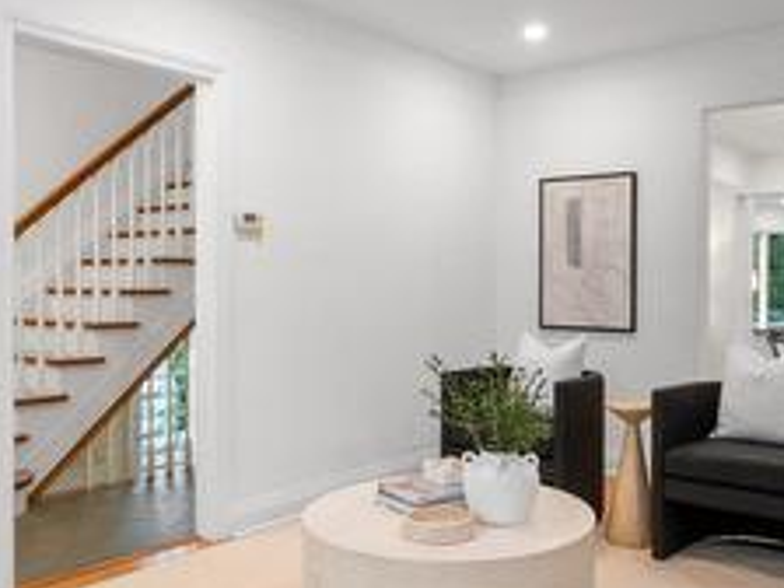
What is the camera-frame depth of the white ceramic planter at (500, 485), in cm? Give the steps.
Edge pixels: (462, 483), (540, 483)
Real size across the line of sight ≈ 23.6 cm
Size in the image = 540 - 462 = 78 px
Focal length ≈ 820 px
Depth = focal length * real size / size in the image = 820 * 23.6 / 78 = 248.1 cm
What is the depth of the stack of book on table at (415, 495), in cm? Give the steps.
Edge pixels: (376, 496), (462, 486)
Real size across the line of sight ≈ 26.6 cm
Size in the image = sqrt((462 - 376)^2 + (496 - 486)^2) = 87 px
Depth = focal length * real size / size in the image = 820 * 26.6 / 87 = 250.7 cm
